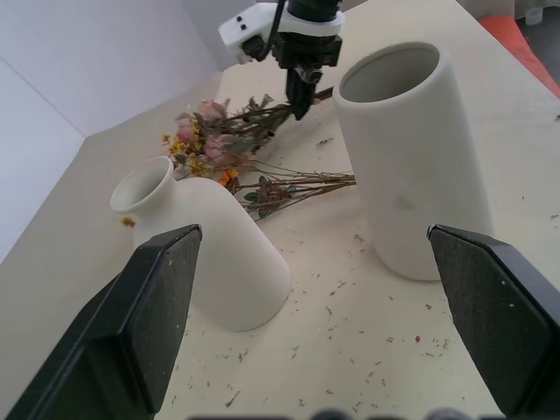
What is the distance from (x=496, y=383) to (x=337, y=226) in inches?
8.41

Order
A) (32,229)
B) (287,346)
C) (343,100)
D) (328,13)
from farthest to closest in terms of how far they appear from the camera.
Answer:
(32,229) → (328,13) → (287,346) → (343,100)

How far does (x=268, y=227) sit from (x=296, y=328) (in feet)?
0.355

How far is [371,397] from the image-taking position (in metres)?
0.190

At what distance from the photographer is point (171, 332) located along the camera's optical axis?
0.078m

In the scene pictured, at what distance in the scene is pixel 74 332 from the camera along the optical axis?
0.060 meters

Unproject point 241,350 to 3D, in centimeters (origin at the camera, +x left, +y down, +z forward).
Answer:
(2.7, 10.0, 24.8)

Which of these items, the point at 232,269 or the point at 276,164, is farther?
the point at 276,164

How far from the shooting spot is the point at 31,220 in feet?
2.075

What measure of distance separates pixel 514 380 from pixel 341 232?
0.697ft

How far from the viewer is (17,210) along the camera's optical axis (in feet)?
2.089

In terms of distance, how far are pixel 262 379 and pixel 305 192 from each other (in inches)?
6.59

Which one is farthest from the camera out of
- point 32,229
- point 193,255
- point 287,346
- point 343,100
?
point 32,229

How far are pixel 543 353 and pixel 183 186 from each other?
0.191 m

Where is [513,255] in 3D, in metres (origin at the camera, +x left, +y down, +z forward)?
(-0.050, 0.009, 0.074)

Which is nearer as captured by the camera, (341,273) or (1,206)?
(341,273)

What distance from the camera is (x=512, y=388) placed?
0.221 ft

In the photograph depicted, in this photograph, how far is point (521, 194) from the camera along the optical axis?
23.2cm

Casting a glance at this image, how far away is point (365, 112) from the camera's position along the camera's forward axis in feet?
0.524

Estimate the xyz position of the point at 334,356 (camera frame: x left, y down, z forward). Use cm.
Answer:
(-3.4, 9.1, 21.5)

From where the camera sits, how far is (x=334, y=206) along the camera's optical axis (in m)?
0.299

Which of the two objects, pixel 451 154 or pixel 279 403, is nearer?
pixel 451 154

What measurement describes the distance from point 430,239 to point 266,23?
0.886 feet
